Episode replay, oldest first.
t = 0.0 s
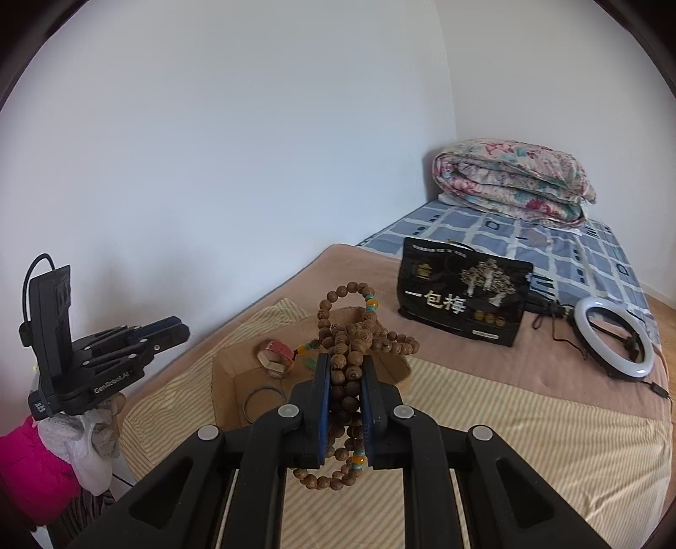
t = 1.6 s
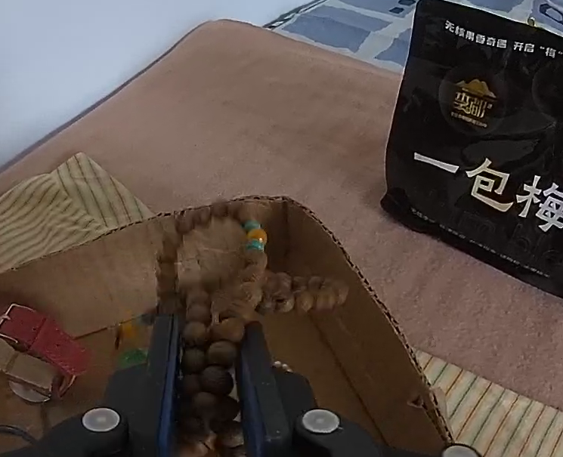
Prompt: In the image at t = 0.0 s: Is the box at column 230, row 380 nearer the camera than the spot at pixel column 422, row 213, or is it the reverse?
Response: the box at column 230, row 380

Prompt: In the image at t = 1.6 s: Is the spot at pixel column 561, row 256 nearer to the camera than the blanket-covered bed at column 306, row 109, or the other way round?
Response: the spot at pixel column 561, row 256

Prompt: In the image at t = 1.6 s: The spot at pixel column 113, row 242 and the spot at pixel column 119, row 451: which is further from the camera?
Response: the spot at pixel column 113, row 242

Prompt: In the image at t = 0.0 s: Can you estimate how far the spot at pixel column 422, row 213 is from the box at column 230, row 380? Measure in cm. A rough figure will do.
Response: 93 centimeters

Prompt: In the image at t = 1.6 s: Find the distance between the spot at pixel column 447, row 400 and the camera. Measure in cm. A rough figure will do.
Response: 23 centimeters

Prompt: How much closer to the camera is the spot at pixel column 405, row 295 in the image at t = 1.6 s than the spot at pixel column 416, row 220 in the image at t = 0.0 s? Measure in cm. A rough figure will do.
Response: 66 centimeters

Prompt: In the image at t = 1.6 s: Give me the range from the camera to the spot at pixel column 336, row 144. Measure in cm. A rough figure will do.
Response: 37 centimeters

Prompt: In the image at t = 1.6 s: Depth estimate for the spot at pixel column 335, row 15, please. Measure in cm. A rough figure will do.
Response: 60 centimeters

